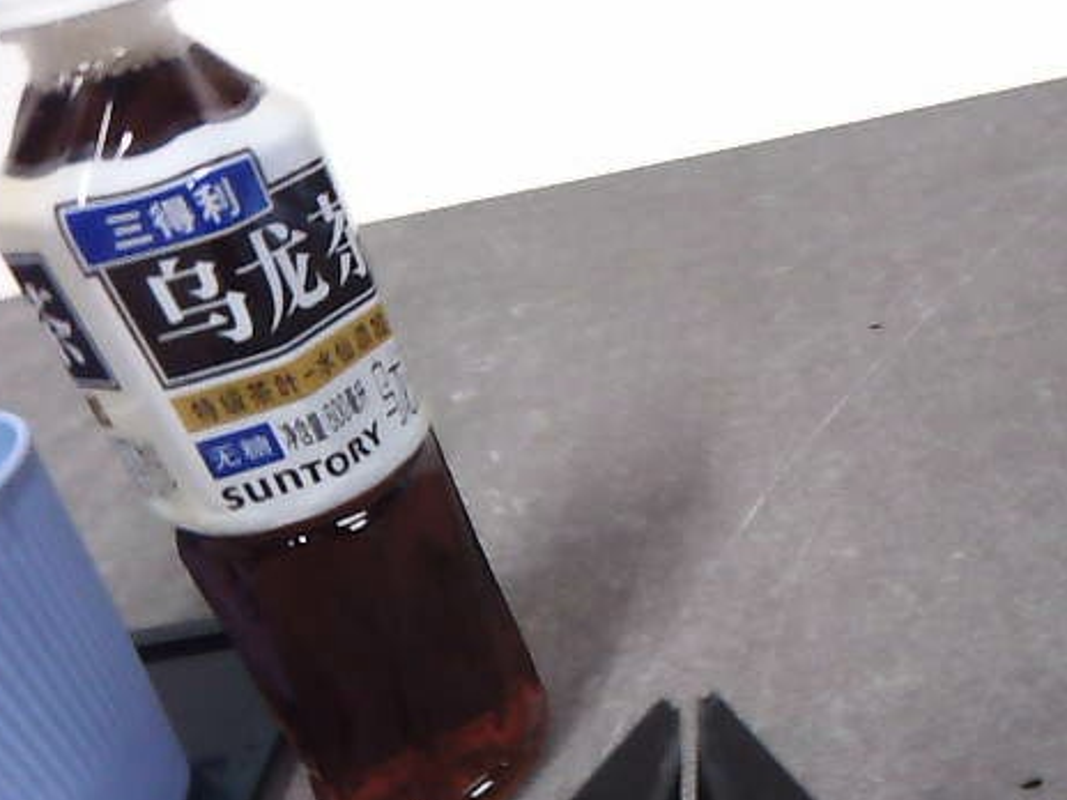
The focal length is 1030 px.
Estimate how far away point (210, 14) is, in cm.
62.0
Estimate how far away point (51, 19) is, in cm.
16.9
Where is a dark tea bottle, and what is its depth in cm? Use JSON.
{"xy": [171, 224], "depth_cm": 17.2}
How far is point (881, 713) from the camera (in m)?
0.260
